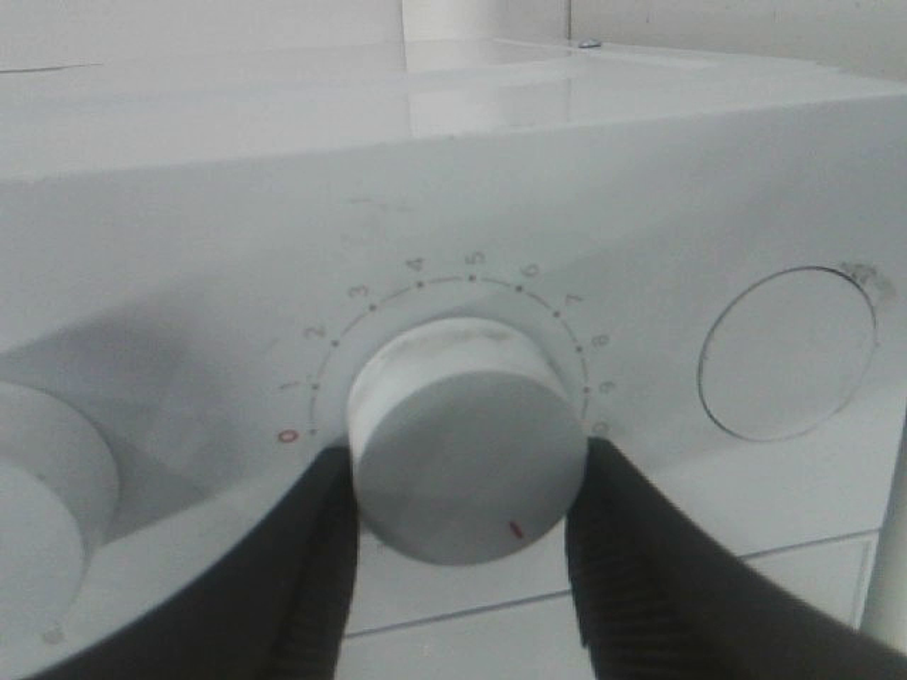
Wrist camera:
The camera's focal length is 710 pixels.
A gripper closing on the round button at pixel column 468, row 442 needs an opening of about 1.3 inches.
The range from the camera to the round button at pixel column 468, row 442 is 4.2 inches.
